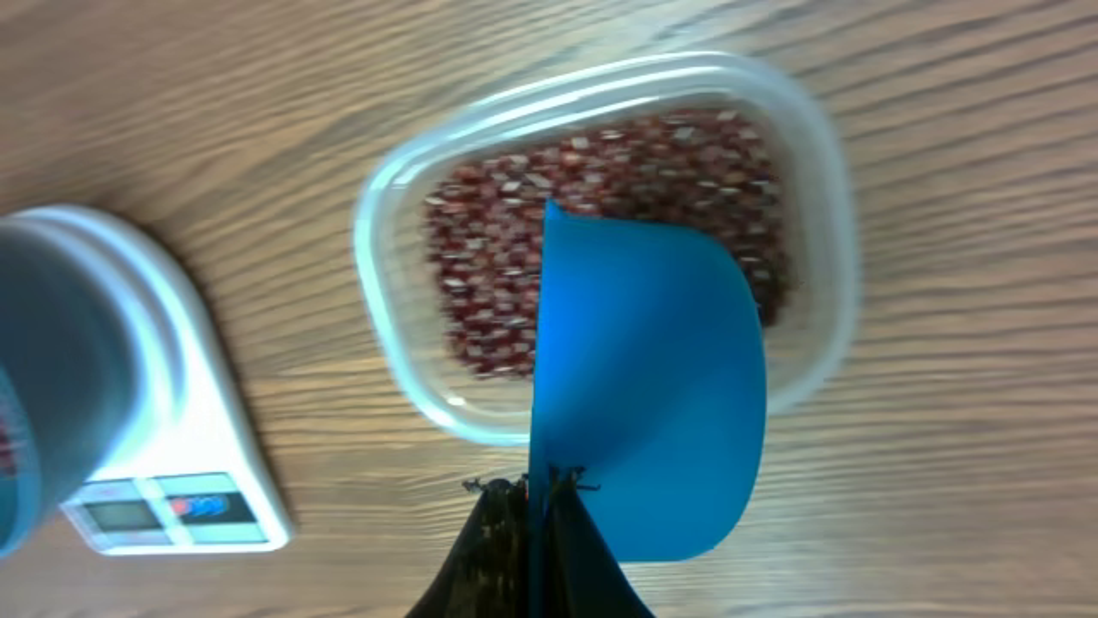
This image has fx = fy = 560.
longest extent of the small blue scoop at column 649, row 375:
2.8 inches
